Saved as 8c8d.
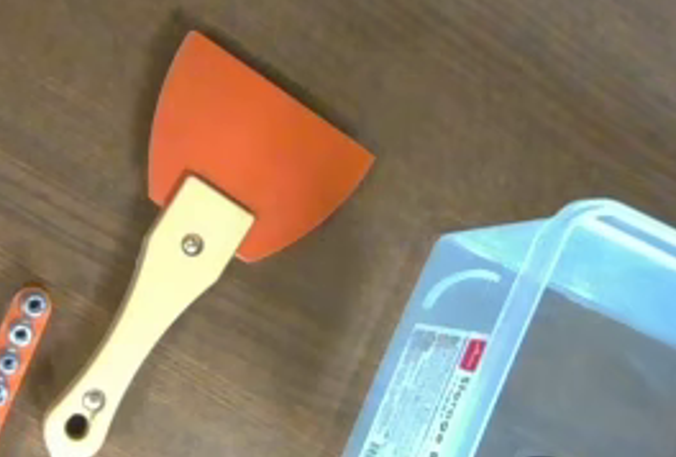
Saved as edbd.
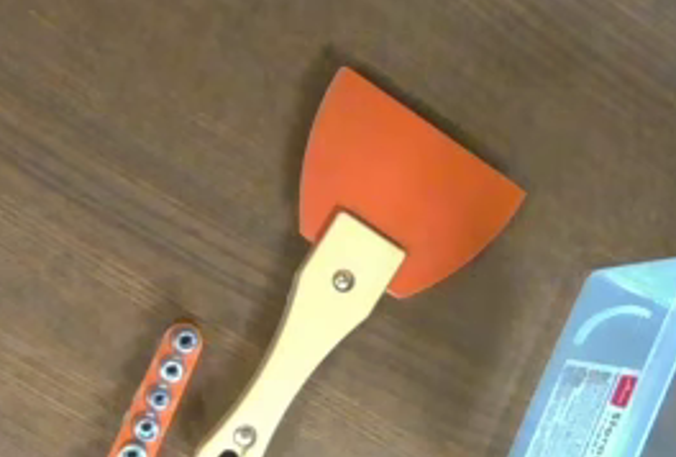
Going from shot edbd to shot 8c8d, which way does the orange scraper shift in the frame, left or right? Left.
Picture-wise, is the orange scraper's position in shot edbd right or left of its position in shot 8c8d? Right.
